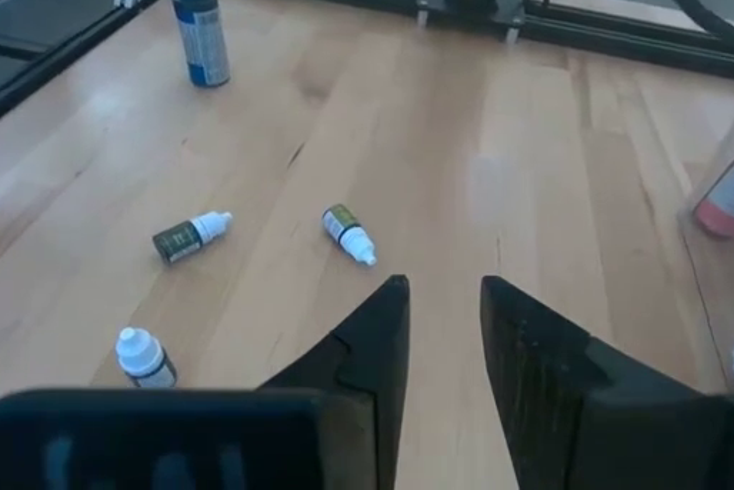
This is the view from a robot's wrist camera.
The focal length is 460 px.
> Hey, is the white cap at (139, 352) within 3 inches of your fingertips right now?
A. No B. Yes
A. No
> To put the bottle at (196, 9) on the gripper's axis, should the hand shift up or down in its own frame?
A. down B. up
B. up
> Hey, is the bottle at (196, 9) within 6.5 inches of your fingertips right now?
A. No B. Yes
A. No
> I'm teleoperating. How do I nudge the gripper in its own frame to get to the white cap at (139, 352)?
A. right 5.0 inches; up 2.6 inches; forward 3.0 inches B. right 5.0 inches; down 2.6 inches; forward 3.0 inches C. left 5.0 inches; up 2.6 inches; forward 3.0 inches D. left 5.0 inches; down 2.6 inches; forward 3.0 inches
D. left 5.0 inches; down 2.6 inches; forward 3.0 inches
